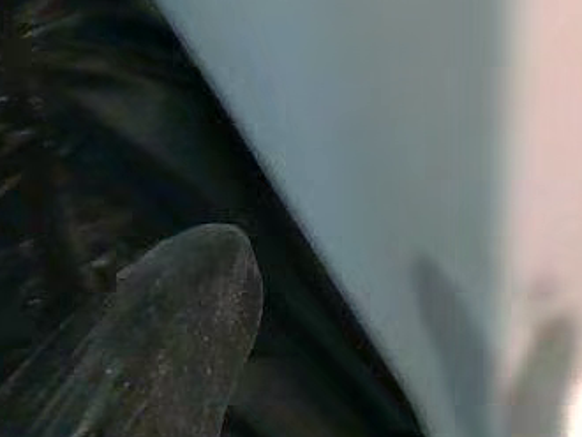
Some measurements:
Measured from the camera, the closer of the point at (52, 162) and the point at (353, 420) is the point at (353, 420).
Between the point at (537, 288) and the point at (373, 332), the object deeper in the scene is the point at (373, 332).
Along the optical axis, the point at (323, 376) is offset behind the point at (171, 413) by 6.4 inches.
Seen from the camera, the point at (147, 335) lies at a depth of 3.0 inches.
